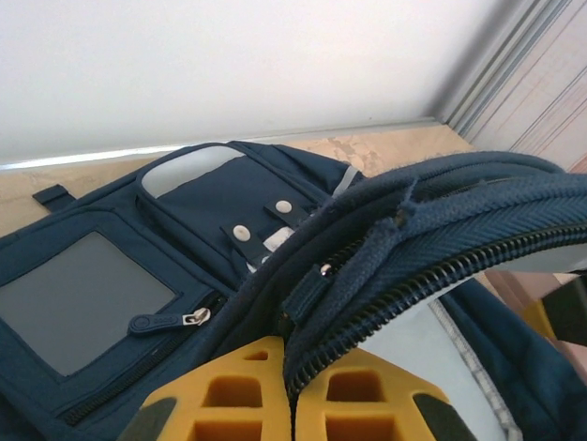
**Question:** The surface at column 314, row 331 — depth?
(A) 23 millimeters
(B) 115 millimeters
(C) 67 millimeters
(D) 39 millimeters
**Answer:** (C) 67 millimeters

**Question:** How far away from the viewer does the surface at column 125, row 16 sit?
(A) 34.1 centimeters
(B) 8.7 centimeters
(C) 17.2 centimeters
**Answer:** (A) 34.1 centimeters

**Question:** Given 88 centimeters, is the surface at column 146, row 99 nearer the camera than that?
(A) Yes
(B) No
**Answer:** (A) Yes

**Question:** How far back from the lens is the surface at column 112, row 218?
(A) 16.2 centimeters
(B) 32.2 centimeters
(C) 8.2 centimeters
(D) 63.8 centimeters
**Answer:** (B) 32.2 centimeters

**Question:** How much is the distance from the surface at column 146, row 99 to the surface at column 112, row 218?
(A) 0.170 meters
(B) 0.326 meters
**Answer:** (A) 0.170 meters

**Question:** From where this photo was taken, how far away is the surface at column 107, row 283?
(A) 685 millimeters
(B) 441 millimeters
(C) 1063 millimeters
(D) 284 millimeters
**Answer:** (D) 284 millimeters

